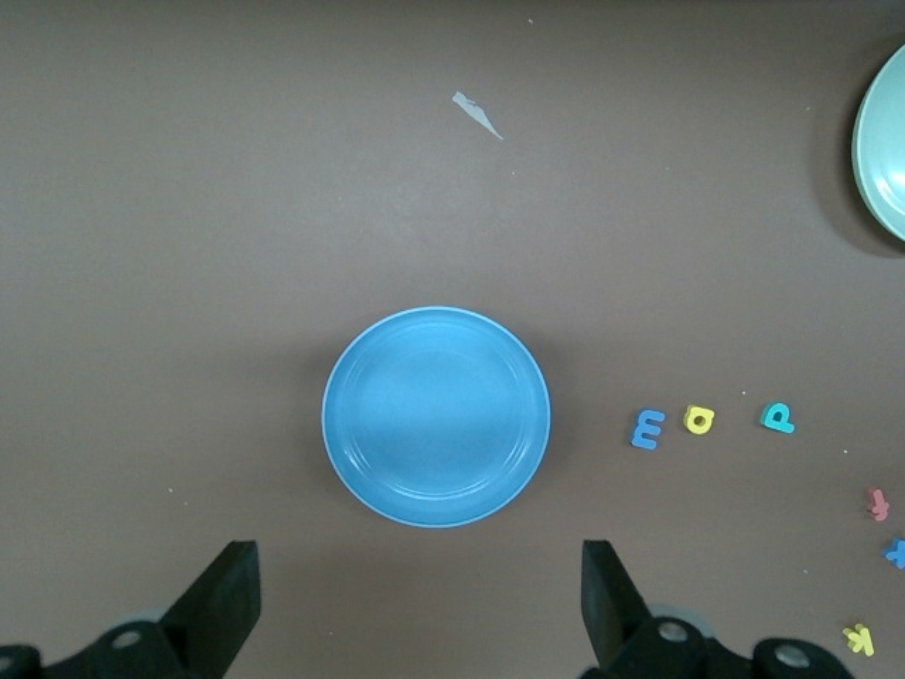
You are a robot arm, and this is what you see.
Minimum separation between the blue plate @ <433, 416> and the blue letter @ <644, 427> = 85 mm
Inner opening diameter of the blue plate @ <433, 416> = 188 mm
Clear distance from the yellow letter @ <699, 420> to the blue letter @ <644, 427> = 16 mm
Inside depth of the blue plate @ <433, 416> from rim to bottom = 16 mm
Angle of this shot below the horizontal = 81 deg
